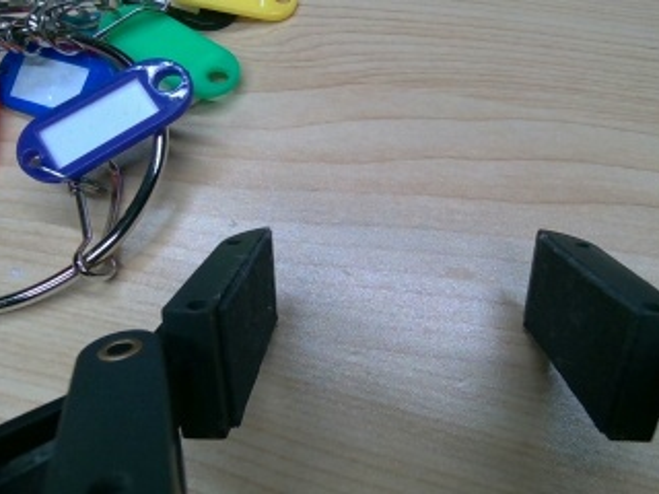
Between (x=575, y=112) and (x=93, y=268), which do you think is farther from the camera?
(x=575, y=112)

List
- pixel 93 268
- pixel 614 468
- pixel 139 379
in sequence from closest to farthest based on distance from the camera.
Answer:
pixel 139 379
pixel 614 468
pixel 93 268

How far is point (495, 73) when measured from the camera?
0.145 metres

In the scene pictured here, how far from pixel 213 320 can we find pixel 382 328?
2.02 inches

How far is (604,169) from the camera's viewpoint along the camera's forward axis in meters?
0.125

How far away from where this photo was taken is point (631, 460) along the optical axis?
0.292 feet

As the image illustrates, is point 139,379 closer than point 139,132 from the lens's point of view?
Yes

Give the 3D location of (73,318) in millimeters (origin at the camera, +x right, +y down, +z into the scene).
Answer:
(-61, 17, 112)

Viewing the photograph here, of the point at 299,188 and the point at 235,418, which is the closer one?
the point at 235,418

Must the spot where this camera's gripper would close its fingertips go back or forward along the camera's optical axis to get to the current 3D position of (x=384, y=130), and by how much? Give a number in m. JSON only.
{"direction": "forward", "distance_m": 0.024}

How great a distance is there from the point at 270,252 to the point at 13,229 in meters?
0.079

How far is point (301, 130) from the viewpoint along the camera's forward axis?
137mm

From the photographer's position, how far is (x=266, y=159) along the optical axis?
5.21 inches

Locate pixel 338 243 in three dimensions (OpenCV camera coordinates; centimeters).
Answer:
(0.3, -0.1, 11.8)

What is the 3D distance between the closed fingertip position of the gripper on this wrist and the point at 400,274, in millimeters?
2

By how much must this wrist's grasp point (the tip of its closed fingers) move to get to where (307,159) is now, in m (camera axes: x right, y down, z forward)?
(-0.024, -0.032, 0.020)

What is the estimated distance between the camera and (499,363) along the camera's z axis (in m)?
0.101

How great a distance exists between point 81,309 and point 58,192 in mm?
38

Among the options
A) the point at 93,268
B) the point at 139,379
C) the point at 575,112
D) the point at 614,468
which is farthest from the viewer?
the point at 575,112

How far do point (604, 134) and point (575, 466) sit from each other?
0.316ft

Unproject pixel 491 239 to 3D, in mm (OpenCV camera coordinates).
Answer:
(43, -2, 116)

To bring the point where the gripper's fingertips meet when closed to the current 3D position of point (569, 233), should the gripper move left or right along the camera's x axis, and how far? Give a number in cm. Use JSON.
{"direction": "right", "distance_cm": 4.7}

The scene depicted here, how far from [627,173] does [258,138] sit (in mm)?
109

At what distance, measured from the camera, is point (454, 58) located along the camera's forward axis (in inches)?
5.89

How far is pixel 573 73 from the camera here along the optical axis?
0.143m

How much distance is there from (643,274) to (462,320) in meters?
0.050

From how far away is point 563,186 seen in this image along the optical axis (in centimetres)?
12.3
